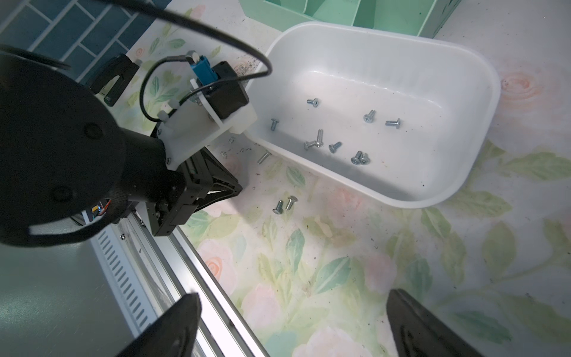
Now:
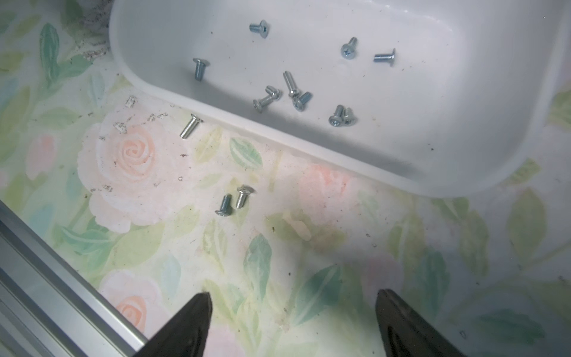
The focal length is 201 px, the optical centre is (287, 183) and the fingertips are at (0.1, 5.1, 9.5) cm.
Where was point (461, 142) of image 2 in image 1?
[443, 181]
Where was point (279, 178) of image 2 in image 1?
[315, 194]
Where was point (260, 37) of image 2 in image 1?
[313, 107]
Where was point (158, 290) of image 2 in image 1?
[231, 255]
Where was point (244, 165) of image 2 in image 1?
[293, 184]
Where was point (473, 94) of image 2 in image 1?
[455, 150]
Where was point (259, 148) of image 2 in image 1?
[304, 174]
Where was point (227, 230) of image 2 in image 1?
[278, 223]
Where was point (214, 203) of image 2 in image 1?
[272, 205]
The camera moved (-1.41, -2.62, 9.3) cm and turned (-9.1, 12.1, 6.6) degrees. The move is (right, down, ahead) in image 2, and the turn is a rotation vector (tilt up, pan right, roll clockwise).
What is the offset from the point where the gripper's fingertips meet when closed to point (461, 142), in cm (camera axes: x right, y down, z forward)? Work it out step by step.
Match in image 1: (443, 181)
Lens distortion: small
With the camera's turn undone = (443, 181) rotated by (9.1, -12.1, -6.6) degrees = (383, 137)
Disparity in x = 383 − 461 = -78 px
Pixels from centre = 383 − 287 = 96 px
Depth = (focal length × move right − pixels from centre × move ahead) ÷ disparity = (201 × (-1.41) − 96 × 9.3) ÷ (-78) = (-283.41 − 892.8) ÷ (-78) = -1176.21 ÷ (-78) = 15.1 cm
Right of the camera = (x − centre x) × depth ÷ focal length = (461 − 287) × 15.1 ÷ 201 = 13.1 cm
Down from the camera = (y − centre y) × depth ÷ focal length = (142 − 183) × 15.1 ÷ 201 = -3.1 cm
From the fingertips = (right, down, depth) − fingertips = (13.1, -3.1, 15.1) − (0.1, 5.1, 9.5) = (13.0, -8.2, 5.6) cm
Between the fingers? no
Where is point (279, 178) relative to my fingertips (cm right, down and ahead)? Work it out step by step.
Match in image 1: (315, 194)
Lens distortion: small, but non-square pixels can throw off triangulation
Depth ≈ 17.4 cm
Right of the camera = (x − centre x) × depth ÷ focal length = (279 − 287) × 17.4 ÷ 201 = -0.7 cm
Down from the camera = (y − centre y) × depth ÷ focal length = (178 − 183) × 17.4 ÷ 201 = -0.4 cm
From the fingertips = (right, down, depth) − fingertips = (-0.7, -0.4, 17.4) − (0.1, 5.1, 9.5) = (-0.8, -5.5, 7.9) cm
Between the fingers? no
